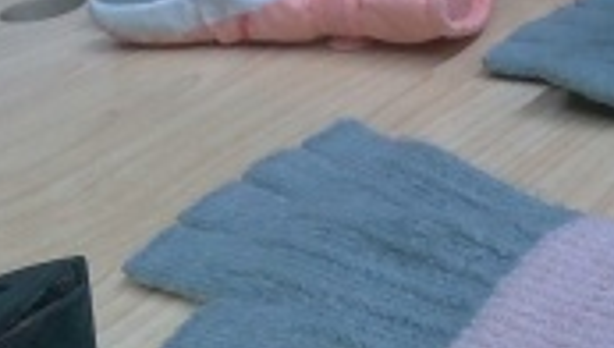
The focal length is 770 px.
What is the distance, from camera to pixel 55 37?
0.430 meters

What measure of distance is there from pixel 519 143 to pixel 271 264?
0.355 ft

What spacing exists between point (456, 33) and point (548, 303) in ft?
0.626

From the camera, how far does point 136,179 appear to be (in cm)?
28.1

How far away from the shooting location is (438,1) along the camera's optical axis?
1.054ft

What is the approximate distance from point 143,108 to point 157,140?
0.104ft

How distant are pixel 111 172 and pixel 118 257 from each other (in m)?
0.057

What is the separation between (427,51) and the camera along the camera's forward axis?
34.6 cm

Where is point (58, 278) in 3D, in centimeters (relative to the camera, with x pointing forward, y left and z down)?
(9.0, 2.8, 1.2)

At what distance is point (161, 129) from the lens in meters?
0.315

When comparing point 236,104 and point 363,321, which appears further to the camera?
point 236,104

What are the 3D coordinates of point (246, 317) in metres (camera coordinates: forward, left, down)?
(0.188, 0.014, 0.035)

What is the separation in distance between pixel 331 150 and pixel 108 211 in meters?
0.077

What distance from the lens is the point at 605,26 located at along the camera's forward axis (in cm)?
31.8

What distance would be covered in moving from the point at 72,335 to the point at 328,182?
0.152 metres

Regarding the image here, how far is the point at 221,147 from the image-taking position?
0.293 metres

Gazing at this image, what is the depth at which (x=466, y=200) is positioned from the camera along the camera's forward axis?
22.0 cm

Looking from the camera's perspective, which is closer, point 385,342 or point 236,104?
point 385,342

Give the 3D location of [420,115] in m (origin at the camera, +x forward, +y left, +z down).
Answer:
(0.295, -0.044, -0.022)

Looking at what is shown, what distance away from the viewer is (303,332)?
17.9 cm
